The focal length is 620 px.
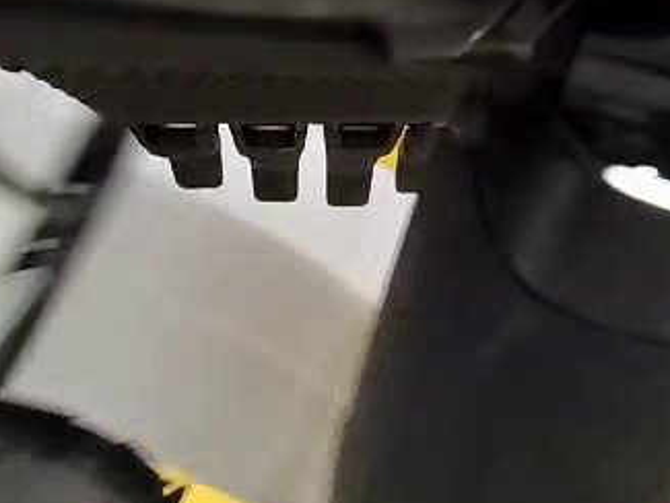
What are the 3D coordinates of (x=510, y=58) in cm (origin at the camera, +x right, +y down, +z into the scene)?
(1.5, -1.7, 5.5)

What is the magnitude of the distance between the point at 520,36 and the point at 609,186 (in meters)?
0.015

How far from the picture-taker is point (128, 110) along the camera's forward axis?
85 millimetres

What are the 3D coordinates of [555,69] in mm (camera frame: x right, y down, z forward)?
(18, -15, 52)

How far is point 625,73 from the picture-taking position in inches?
1.99

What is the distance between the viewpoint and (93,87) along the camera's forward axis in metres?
0.077

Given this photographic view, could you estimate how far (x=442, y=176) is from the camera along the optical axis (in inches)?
2.38

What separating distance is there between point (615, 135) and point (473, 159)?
0.012 meters

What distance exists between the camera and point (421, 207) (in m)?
0.064

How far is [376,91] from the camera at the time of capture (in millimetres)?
71

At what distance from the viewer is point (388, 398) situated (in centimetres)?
6.8

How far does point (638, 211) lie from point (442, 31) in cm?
2.2

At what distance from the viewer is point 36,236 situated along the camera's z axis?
1.644 feet

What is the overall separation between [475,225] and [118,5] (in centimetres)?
3.6

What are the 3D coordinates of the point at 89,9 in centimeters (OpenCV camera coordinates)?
(-2.1, -2.0, 5.2)

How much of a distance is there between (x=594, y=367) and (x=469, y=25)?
0.031m

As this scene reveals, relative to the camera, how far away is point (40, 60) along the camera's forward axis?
61 millimetres
